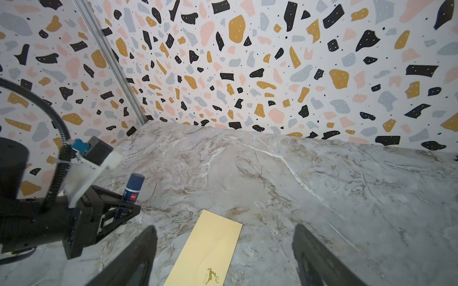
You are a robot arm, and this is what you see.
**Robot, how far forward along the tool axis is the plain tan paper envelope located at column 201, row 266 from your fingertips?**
12.4 centimeters.

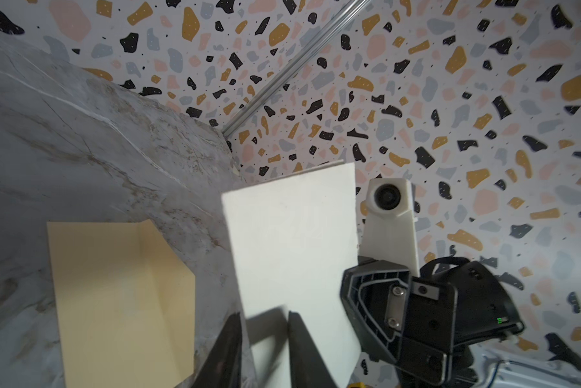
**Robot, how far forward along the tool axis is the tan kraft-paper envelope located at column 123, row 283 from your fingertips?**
15.4 centimeters.

